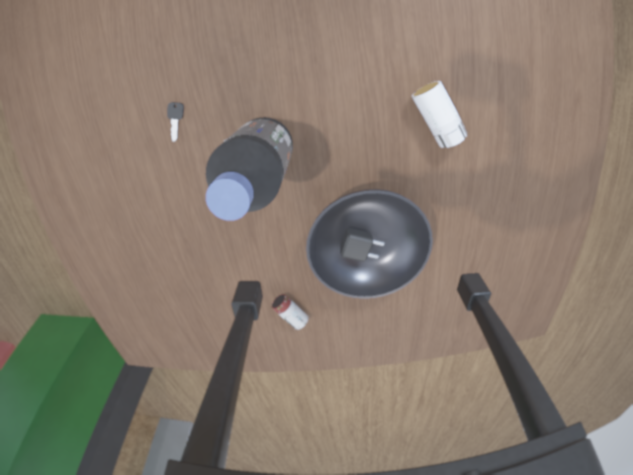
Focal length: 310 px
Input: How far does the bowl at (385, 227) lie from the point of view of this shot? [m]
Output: 0.366 m
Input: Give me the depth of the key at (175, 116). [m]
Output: 0.300 m
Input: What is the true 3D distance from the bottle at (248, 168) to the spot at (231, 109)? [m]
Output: 0.131 m
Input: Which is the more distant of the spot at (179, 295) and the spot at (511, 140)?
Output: the spot at (179, 295)
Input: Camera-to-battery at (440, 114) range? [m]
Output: 0.268 m
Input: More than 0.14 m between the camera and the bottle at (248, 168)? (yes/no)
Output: yes
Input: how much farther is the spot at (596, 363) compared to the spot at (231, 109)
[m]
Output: 1.362 m
